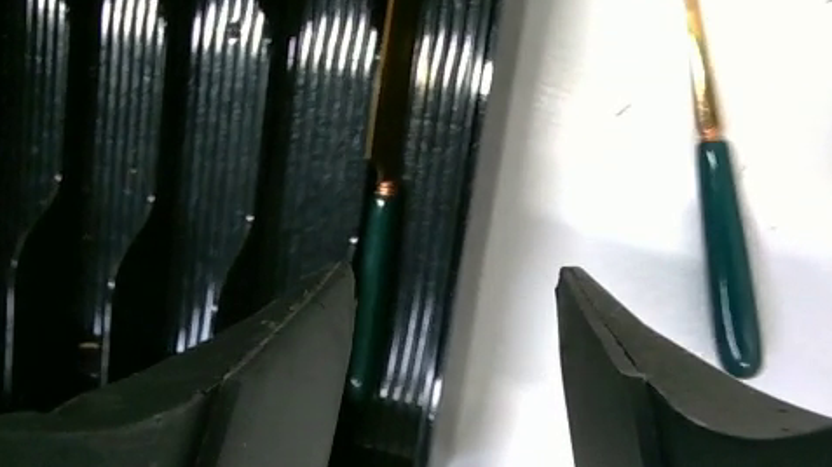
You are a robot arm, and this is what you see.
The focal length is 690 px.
Prompt: If you read the image row by row starting at the top edge, which of the green-handled gold knife at (379,237) or the gold spoon at (705,60) comes up first?
Response: the gold spoon

Prompt: To carry something from the green-handled gold knife at (379,237) over to the gold spoon at (705,60), which direction in the camera image does the arm travel, right or left?
Response: right

Prompt: If a marble started at the gold spoon at (705,60) and rolled straight toward the left edge of the photo, would it cross the photo's centre line?
Response: yes

Prompt: Sweeping upward from the bottom border of the picture, would the green-handled gold knife at (379,237) be reached before the gold spoon at (705,60)?
Response: yes

